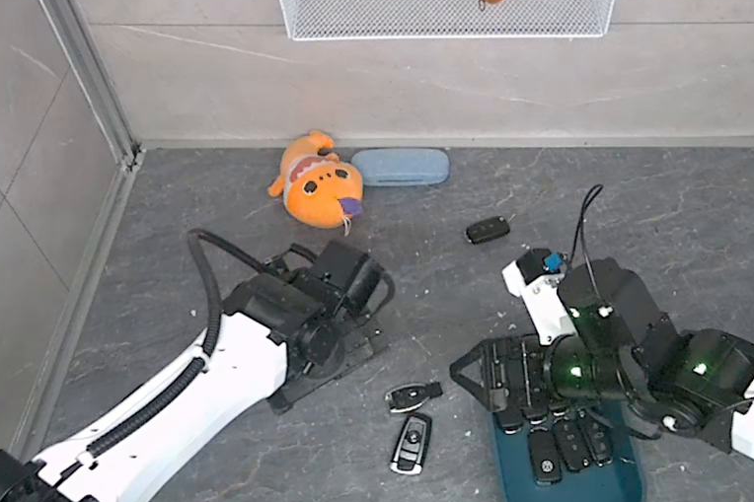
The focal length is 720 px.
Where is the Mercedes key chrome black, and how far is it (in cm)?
(408, 396), 92.9 cm
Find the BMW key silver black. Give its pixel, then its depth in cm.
(413, 439), 88.6 cm
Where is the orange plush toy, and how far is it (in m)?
(321, 188), 1.062 m
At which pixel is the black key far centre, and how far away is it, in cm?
(493, 228), 110.5 cm
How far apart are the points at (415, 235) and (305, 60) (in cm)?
33.0
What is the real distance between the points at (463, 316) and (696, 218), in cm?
41.5
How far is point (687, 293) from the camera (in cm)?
104.6
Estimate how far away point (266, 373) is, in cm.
55.0
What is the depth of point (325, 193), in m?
1.064
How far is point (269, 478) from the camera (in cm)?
87.7
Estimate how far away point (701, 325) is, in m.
1.011
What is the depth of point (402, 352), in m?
0.985
